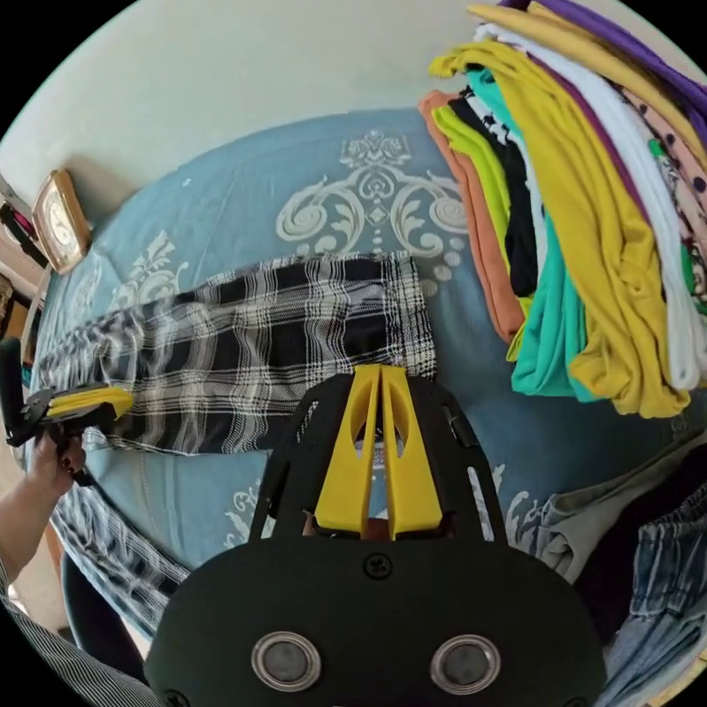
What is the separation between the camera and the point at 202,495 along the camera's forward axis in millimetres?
210

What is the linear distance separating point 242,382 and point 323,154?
14.15 inches

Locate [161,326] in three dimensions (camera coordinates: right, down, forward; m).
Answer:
(-0.261, -0.040, 0.281)

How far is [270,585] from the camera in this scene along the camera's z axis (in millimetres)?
36

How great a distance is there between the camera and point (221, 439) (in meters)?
0.206

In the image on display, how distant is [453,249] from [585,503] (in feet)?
0.873

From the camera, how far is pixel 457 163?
8.37 inches

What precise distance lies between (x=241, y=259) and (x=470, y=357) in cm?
27.8

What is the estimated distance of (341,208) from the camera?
0.272 m

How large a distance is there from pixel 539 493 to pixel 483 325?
153 mm

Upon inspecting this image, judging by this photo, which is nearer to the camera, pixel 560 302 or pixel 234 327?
pixel 560 302

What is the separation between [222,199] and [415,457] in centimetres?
45.8

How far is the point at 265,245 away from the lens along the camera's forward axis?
27.7 centimetres

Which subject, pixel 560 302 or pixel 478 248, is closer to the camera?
pixel 560 302

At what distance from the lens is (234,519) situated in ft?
0.641

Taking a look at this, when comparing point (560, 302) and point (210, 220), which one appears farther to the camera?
point (210, 220)

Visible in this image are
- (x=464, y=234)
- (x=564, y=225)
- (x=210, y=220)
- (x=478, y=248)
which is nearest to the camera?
(x=564, y=225)

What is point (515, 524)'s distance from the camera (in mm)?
139

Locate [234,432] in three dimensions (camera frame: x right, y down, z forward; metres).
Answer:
(-0.109, 0.069, 0.205)

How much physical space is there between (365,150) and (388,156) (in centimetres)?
4.2

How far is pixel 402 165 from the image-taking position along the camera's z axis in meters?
0.283

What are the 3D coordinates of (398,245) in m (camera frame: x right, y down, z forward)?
(0.044, -0.111, 0.239)

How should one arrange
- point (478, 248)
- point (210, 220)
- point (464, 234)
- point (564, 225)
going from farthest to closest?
point (210, 220) > point (464, 234) > point (478, 248) > point (564, 225)
